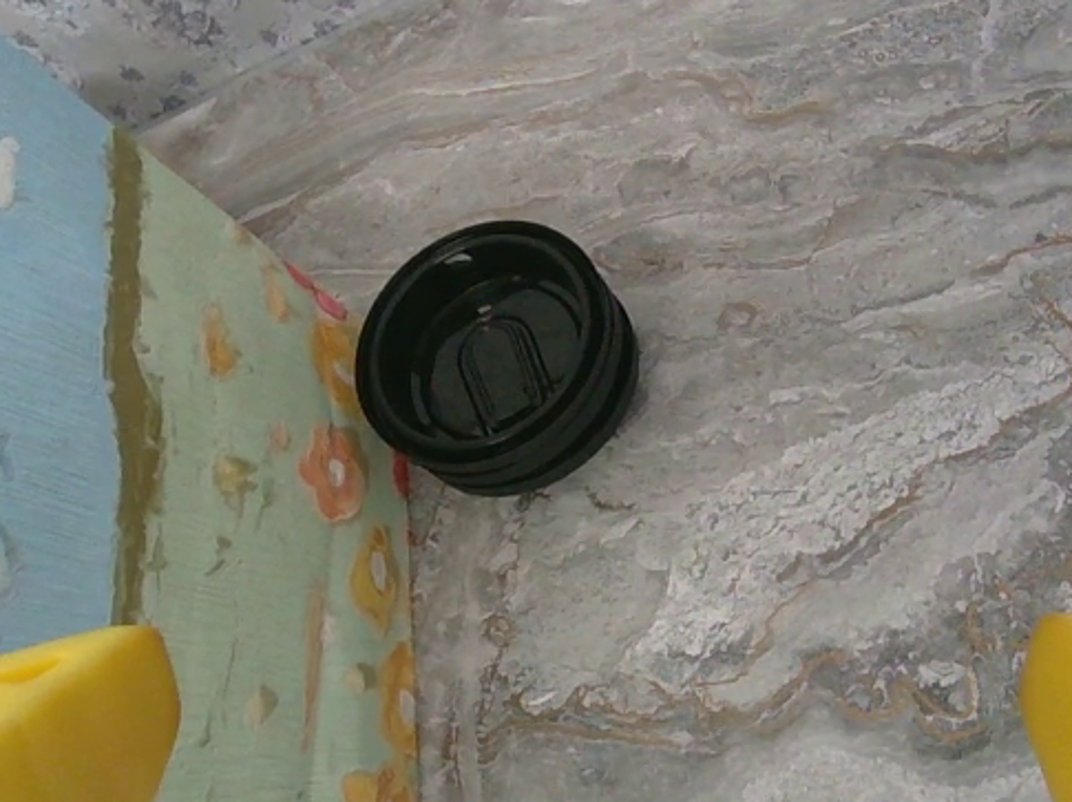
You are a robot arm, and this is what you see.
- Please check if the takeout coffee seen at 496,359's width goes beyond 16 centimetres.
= No.
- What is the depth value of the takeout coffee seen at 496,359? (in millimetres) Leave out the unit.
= 299
